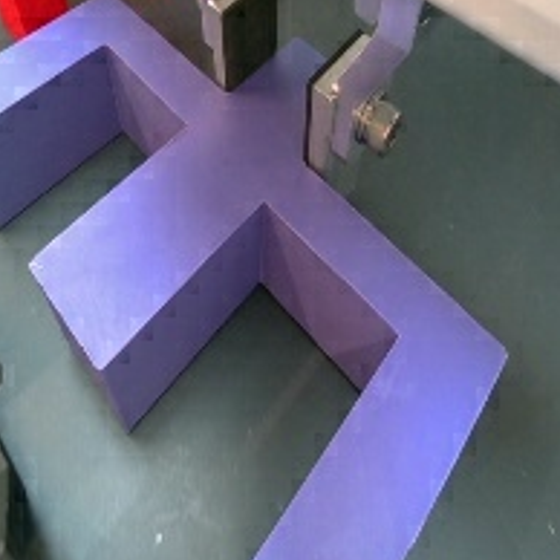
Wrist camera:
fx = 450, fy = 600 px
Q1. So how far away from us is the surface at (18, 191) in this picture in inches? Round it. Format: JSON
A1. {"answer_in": 6}

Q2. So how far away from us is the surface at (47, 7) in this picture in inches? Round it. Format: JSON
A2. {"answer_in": 7}

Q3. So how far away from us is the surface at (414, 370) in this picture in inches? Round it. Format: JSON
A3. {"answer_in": 4}

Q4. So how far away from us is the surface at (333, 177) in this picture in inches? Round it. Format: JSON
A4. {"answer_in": 5}

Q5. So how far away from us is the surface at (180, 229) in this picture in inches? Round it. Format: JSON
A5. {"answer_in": 5}

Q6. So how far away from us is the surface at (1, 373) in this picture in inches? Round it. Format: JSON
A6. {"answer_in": 5}

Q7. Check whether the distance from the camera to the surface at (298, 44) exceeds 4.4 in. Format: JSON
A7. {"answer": true}

